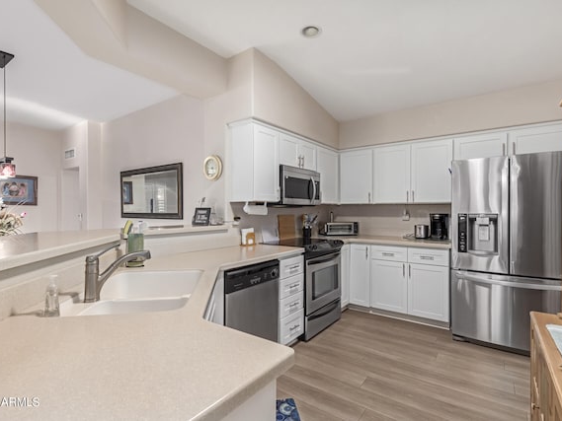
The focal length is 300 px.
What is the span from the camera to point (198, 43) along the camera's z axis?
282 cm

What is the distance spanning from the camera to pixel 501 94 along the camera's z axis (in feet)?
10.8

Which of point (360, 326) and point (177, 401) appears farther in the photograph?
point (360, 326)

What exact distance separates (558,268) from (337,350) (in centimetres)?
199

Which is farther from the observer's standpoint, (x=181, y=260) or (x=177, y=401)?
(x=181, y=260)

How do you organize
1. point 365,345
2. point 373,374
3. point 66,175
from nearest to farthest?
1. point 373,374
2. point 365,345
3. point 66,175

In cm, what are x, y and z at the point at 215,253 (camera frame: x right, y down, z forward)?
(-56, 37, 263)

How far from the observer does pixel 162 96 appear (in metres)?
4.05

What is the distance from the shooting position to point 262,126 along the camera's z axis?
120 inches

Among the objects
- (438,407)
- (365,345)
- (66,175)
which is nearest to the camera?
(438,407)

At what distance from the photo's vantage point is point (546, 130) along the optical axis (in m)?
3.05

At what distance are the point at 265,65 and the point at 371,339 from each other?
292cm

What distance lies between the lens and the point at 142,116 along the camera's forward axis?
177 inches

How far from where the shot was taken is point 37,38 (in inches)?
107

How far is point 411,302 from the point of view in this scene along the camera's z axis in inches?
133

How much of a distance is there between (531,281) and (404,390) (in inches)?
60.6

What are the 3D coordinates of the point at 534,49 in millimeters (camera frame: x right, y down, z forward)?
(2229, -1412, 2632)

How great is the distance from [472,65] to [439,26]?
0.74m

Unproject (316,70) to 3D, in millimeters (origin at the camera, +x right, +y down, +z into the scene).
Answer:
(385, -1505, 3265)

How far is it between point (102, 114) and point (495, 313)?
5643mm

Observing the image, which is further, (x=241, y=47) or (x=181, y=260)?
(x=241, y=47)

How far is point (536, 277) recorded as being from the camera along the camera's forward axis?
259 centimetres

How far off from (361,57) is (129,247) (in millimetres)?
2662
